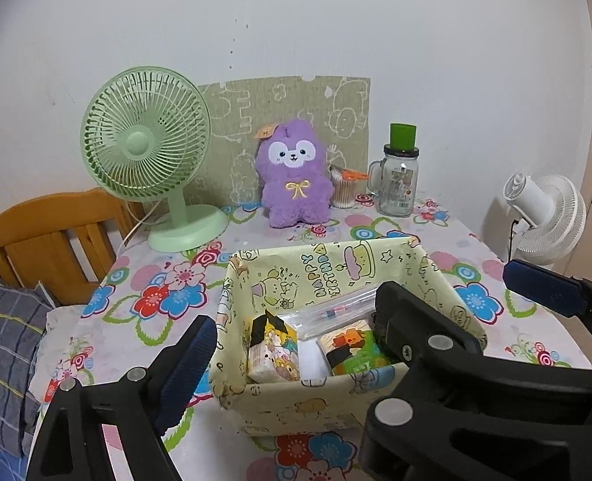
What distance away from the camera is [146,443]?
4.6 centimetres

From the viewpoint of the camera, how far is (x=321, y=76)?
505mm

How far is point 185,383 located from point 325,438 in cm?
17.2

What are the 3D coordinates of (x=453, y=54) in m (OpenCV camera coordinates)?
(0.382, -0.468, 0.475)

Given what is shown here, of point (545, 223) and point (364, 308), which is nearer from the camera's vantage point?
point (364, 308)

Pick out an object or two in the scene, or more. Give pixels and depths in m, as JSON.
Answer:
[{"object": "small cartoon tissue pack", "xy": [273, 349], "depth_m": 0.220}, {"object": "yellow cartoon-print fabric basket", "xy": [266, 404], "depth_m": 0.141}, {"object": "floral tablecloth", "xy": [165, 289], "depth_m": 0.372}]

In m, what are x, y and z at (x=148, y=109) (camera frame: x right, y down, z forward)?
(-0.208, -0.182, 0.307)

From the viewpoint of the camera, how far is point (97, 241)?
59.0 centimetres

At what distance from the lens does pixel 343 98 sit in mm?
533

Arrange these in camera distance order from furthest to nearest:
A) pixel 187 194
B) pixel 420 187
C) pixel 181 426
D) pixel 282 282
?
pixel 420 187 → pixel 187 194 → pixel 282 282 → pixel 181 426

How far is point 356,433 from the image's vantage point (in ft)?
0.62

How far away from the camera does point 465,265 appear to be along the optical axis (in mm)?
376

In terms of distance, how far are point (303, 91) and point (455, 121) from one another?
403 mm

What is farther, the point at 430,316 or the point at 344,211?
the point at 344,211

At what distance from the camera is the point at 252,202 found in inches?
24.79

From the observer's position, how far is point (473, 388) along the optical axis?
49 millimetres

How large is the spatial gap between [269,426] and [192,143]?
36.9cm

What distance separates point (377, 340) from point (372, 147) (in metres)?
0.49
